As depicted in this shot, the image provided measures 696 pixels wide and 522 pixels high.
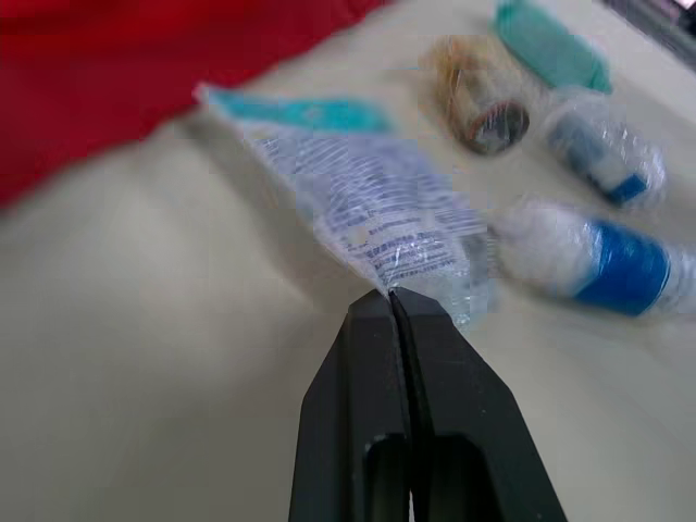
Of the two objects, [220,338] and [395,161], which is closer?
[220,338]

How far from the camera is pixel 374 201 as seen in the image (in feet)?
0.39

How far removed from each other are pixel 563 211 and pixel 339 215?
9.5 centimetres

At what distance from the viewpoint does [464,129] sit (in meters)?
0.20

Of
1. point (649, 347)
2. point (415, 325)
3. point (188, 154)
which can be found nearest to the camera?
point (415, 325)

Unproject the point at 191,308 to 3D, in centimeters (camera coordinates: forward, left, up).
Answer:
(10.6, 4.0, -1.1)

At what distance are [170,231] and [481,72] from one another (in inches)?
6.90

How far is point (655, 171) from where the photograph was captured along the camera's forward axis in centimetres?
22.3

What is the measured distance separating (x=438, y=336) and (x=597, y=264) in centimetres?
11.5

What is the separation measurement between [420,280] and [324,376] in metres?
0.05

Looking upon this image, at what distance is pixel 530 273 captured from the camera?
0.16 meters

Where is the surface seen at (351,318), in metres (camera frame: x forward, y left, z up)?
(0.076, 0.000, -0.010)

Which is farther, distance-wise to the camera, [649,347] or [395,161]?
[649,347]

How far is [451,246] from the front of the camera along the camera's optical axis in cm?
11.9

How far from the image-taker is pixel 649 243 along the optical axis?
6.73 inches

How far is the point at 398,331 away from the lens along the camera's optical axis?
0.247 feet

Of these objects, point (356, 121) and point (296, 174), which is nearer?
point (296, 174)

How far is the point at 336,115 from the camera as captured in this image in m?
0.15

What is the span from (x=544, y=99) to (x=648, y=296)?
0.510 ft

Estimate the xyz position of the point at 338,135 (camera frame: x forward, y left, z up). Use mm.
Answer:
(136, 4, 40)

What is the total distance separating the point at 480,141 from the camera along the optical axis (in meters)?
0.20

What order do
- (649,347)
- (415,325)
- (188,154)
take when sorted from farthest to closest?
(649,347) → (188,154) → (415,325)

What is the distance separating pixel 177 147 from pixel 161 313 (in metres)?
0.06
